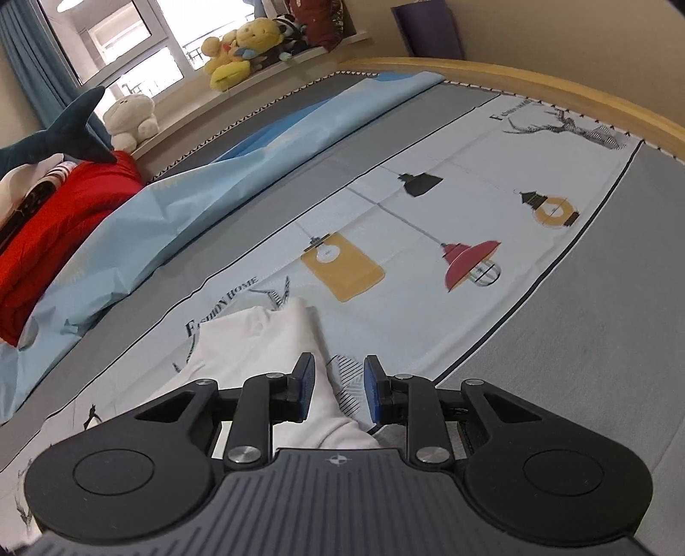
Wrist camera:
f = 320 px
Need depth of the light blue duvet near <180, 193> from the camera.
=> 55.5 centimeters
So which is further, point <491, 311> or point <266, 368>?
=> point <266, 368>
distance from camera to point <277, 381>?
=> 9.7 centimeters
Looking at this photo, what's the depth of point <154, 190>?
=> 53.5 centimeters
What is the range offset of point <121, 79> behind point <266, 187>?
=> 69.0 centimeters
